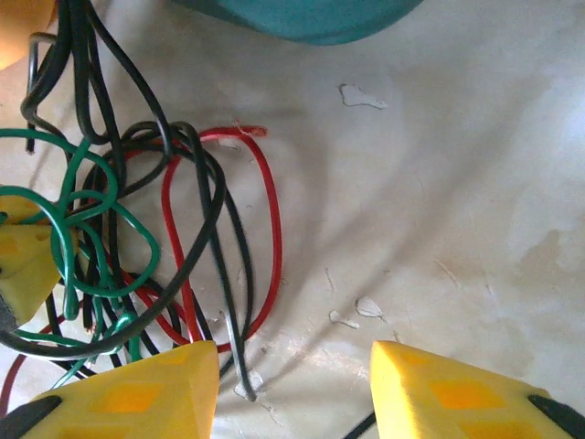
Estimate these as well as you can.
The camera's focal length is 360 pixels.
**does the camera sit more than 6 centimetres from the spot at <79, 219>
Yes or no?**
yes

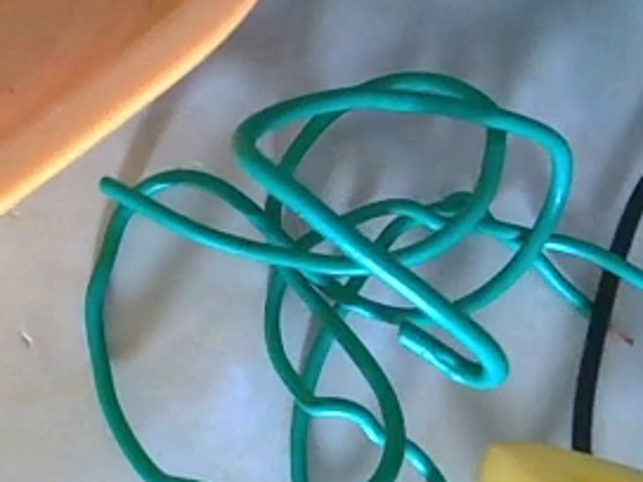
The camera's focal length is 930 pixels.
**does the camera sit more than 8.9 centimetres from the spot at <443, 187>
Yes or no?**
yes

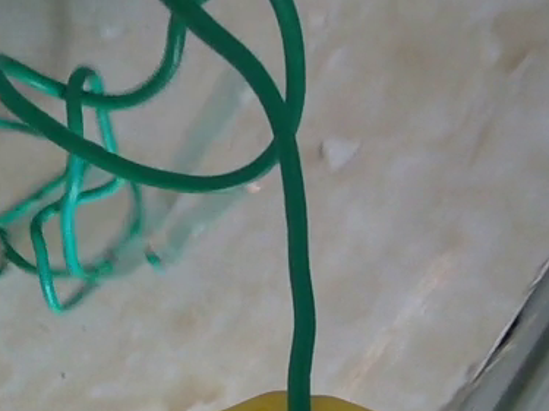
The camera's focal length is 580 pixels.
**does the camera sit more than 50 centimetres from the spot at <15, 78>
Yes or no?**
no

